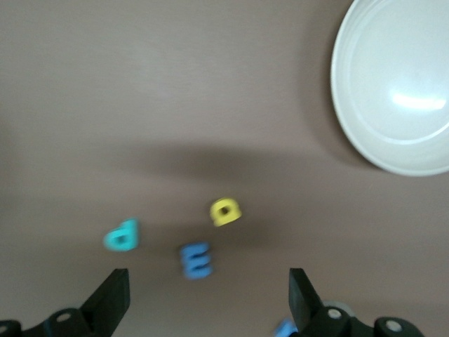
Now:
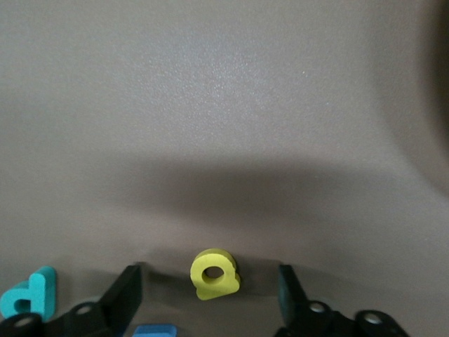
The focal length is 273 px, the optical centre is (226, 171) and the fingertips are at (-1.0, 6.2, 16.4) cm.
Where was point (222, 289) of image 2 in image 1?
[230, 218]
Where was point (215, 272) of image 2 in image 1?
[226, 209]
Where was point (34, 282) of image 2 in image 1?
[126, 226]
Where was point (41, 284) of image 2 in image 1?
[130, 227]
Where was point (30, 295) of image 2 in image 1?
[124, 233]
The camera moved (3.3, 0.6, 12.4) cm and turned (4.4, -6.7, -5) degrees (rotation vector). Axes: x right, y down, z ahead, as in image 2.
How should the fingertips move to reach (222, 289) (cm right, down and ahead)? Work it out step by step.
In image 1: (230, 218)
Lens distortion: small
With the camera's turn undone = (230, 218) rotated by (-4.4, 6.7, 5) degrees = (257, 242)
Disparity in y = 242 − 289 = -47 px
Pixels from centre = 242 − 171 = 71 px
Depth = (focal length × move down − pixels from centre × move ahead) ÷ disparity = (273 × 0.6 − 71 × 12.4) ÷ (-47) = (163.8 − 880.4) ÷ (-47) = -716.6 ÷ (-47) = 15.2 cm
Right of the camera = (x − centre x) × depth ÷ focal length = (222 − 226) × 15.2 ÷ 273 = -0.2 cm
Down from the camera = (y − centre y) × depth ÷ focal length = (289 − 171) × 15.2 ÷ 273 = 6.6 cm
Offset = (right, down, depth) − fingertips = (-0.2, 6.6, 15.2) − (-1.0, 6.2, 16.4) = (0.8, 0.4, -1.2) cm
Is that point where the fingertips would close? yes
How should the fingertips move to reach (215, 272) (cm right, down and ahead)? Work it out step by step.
In image 1: (226, 209)
Lens distortion: small
With the camera's turn undone = (226, 209) rotated by (-4.4, 6.7, 5) degrees = (254, 232)
Disparity in y = 232 − 272 = -40 px
Pixels from centre = 232 − 171 = 61 px
Depth = (focal length × move down − pixels from centre × move ahead) ÷ disparity = (273 × 0.6 − 61 × 12.4) ÷ (-40) = (163.8 − 756.4) ÷ (-40) = -592.6 ÷ (-40) = 14.8 cm
Right of the camera = (x − centre x) × depth ÷ focal length = (215 − 226) × 14.8 ÷ 273 = -0.6 cm
Down from the camera = (y − centre y) × depth ÷ focal length = (272 − 171) × 14.8 ÷ 273 = 5.5 cm
Offset = (right, down, depth) − fingertips = (-0.6, 5.5, 14.8) − (-1.0, 6.2, 16.4) = (0.4, -0.7, -1.6) cm
Is that point where the fingertips would close? yes
